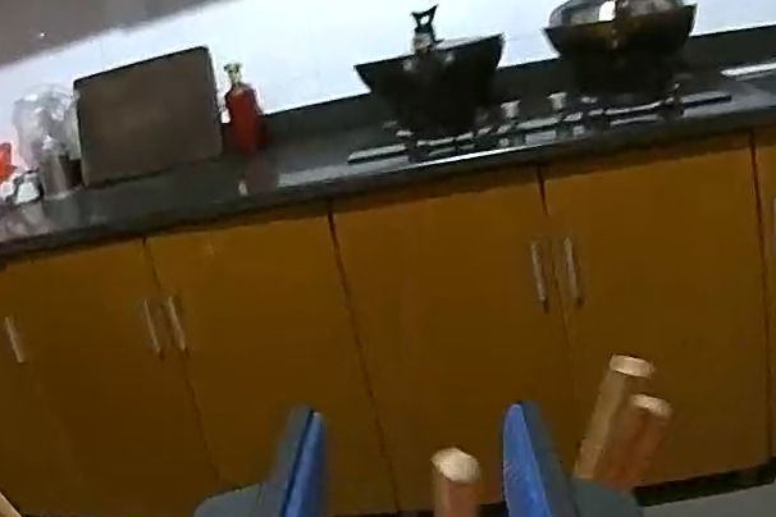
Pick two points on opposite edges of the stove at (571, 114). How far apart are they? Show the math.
Actual size ≈ 76.9 cm
Opposite edges: (349, 155), (727, 87)
Size in the image = √((727 - 349)² + (155 - 87)²) = 384 px
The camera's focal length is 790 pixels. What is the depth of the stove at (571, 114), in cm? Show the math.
Depth = focal length × actual size / size in the image = 790 × 76.9 / 384 = 158.2 cm
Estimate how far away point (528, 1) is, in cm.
181.4
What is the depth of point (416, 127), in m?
1.617
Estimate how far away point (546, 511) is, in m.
0.093
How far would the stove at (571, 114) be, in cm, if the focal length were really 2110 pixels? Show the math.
Depth = focal length × actual size / size in the image = 2110 × 76.9 / 384 = 422.5 cm
